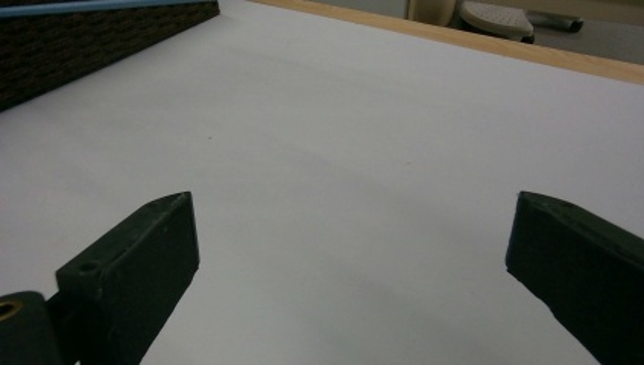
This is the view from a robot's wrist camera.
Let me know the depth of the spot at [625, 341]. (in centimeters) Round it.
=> 7 cm
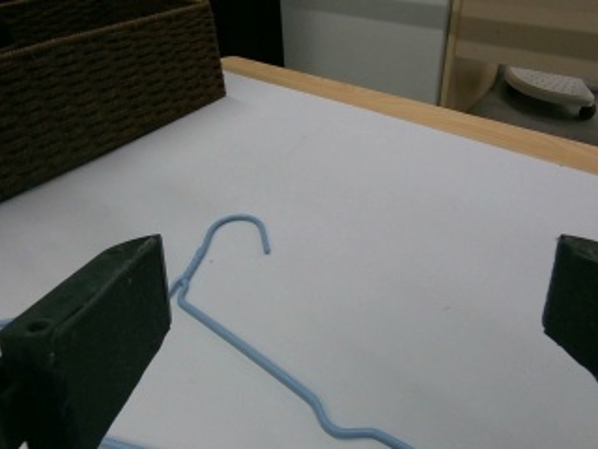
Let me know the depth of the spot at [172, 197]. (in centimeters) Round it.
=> 40 cm
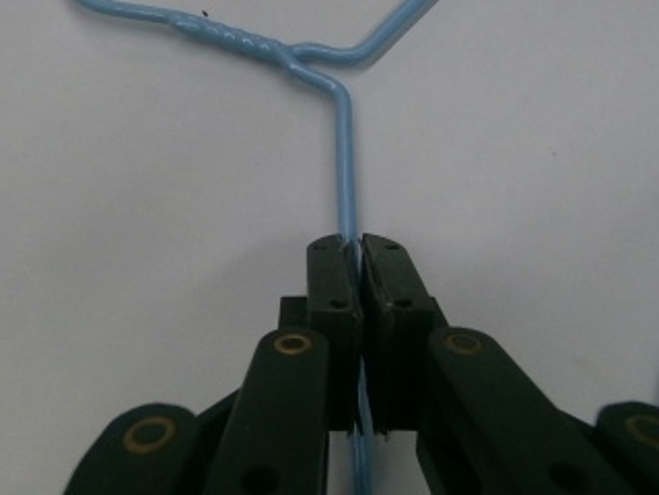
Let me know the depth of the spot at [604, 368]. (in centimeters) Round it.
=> 11 cm
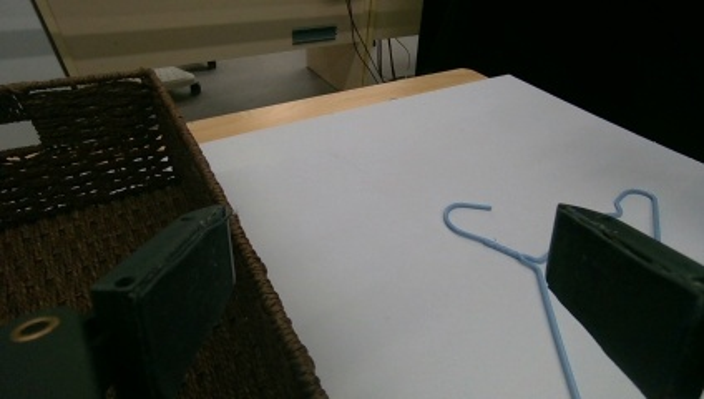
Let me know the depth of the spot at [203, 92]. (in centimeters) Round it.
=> 177 cm
